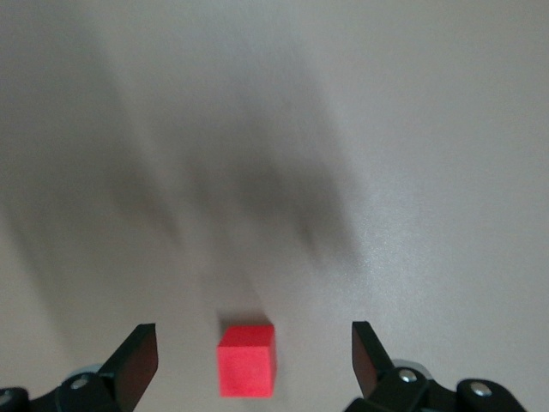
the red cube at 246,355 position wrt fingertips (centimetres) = left: 0.7, then down: 3.6, then forward: 3.5
